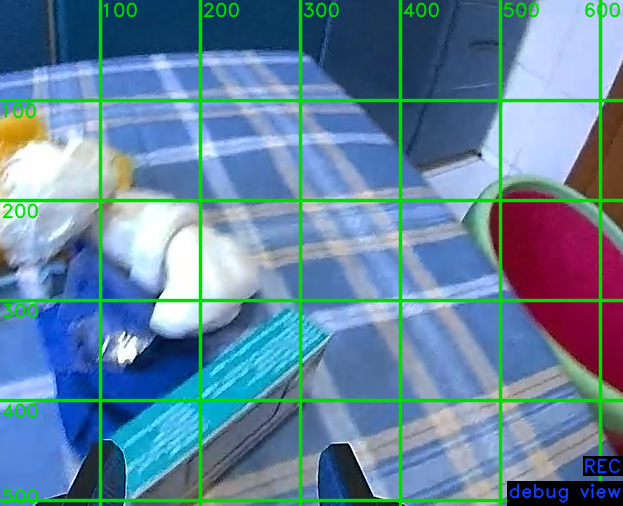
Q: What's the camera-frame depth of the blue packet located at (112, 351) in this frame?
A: 185mm
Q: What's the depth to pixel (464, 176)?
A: 1494mm
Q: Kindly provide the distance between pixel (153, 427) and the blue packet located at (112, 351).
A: 54mm
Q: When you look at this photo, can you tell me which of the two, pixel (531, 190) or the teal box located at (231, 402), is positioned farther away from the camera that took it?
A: Pixel (531, 190)
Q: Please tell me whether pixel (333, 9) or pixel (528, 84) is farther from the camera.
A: Pixel (528, 84)
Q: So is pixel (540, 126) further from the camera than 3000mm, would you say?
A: Nope
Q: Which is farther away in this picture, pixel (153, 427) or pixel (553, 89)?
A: Pixel (553, 89)
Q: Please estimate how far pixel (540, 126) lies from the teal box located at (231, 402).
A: 1503mm
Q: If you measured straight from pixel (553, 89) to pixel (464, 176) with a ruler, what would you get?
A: 385mm
